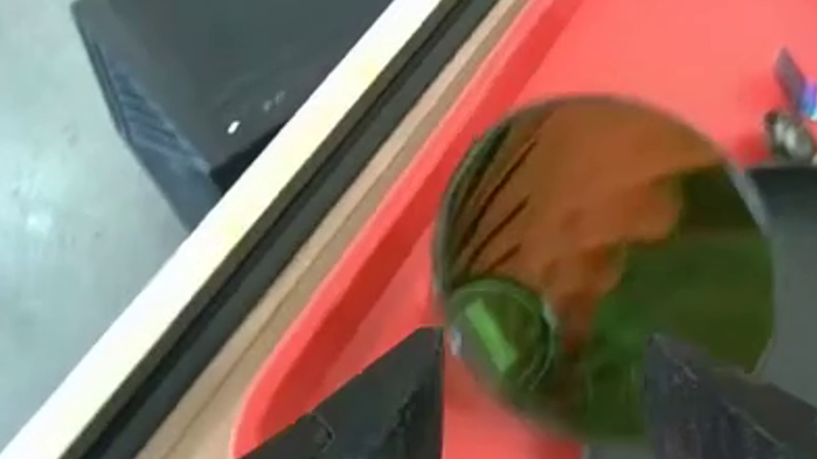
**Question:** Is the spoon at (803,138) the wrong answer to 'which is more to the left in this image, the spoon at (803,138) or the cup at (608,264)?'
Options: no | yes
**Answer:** yes

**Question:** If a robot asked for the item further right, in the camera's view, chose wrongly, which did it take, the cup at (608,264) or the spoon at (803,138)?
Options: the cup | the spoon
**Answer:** the cup

